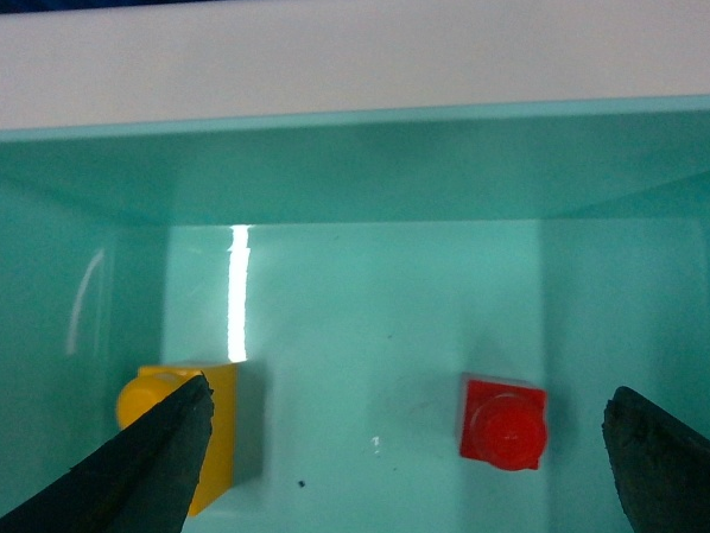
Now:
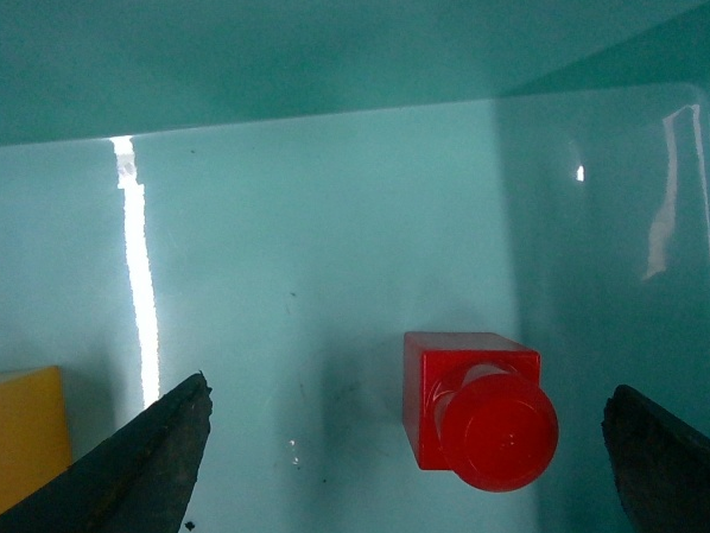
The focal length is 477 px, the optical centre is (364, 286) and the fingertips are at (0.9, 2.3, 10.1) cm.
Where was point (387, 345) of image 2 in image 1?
[450, 380]
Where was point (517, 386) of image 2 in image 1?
[526, 406]
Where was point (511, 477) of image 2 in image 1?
[514, 459]
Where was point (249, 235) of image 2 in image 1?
[365, 295]
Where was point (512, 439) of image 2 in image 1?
[517, 436]
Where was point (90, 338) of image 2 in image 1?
[258, 350]
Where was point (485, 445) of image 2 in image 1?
[498, 437]
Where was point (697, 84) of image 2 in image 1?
[696, 219]
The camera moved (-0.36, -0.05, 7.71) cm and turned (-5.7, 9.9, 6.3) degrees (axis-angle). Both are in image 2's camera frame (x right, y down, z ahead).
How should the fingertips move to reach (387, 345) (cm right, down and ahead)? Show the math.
Same point in image 1: (450, 380)
Lens distortion: small
With the camera's turn undone = (450, 380) rotated by (5.7, -9.9, -6.3) degrees = (373, 325)
Parallax in y = 325 - 345 = -20 px
Pixels from centre = 325 - 286 = 39 px
Depth = (focal length × move down - pixels from centre × move ahead) / parallax = (477 × (-0.05) - 39 × 7.71) / (-20) = (-23.85 - 300.69) / (-20) = -324.54 / (-20) = 16.2 cm
Right of the camera = (x - centre x) × depth / focal length = (387 - 364) × 16.2 / 477 = 0.8 cm
Down from the camera = (y - centre y) × depth / focal length = (345 - 286) × 16.2 / 477 = 2.0 cm
Offset = (right, down, depth) - fingertips = (0.8, 2.0, 16.2) - (0.9, 2.3, 10.1) = (-0.1, -0.3, 6.1) cm
Between the fingers? no
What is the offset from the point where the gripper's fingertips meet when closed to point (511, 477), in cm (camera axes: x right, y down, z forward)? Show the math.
Same point in image 1: (514, 459)
Lens distortion: small
With the camera's turn undone = (514, 459) rotated by (5.7, -9.9, -6.3) degrees = (439, 390)
Parallax in y = 390 - 477 = -87 px
Pixels from centre = 390 - 286 = 104 px
Depth = (focal length × move down - pixels from centre × move ahead) / parallax = (477 × (-0.05) - 104 × 7.71) / (-87) = (-23.85 - 801.84) / (-87) = -825.69 / (-87) = 9.5 cm
Right of the camera = (x - centre x) × depth / focal length = (511 - 364) × 9.5 / 477 = 2.9 cm
Down from the camera = (y - centre y) × depth / focal length = (477 - 286) × 9.5 / 477 = 3.8 cm
Offset = (right, down, depth) - fingertips = (2.9, 3.8, 9.5) - (0.9, 2.3, 10.1) = (2.0, 1.5, -0.6) cm
Between the fingers? maybe
